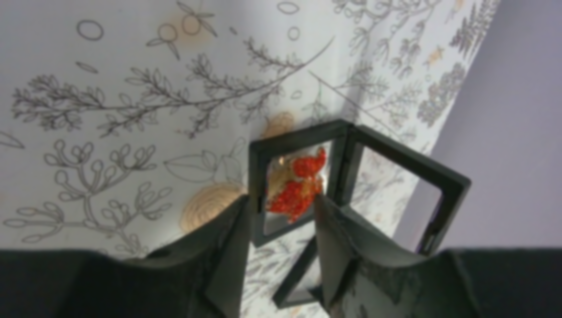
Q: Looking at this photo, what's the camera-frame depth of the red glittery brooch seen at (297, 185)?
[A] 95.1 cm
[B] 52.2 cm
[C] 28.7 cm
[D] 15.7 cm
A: D
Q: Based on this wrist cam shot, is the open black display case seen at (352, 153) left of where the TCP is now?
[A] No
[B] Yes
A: A
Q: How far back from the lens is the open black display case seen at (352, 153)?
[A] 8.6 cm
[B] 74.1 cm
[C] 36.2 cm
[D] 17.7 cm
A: D
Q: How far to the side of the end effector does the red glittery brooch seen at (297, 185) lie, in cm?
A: Right: 0.9 cm.
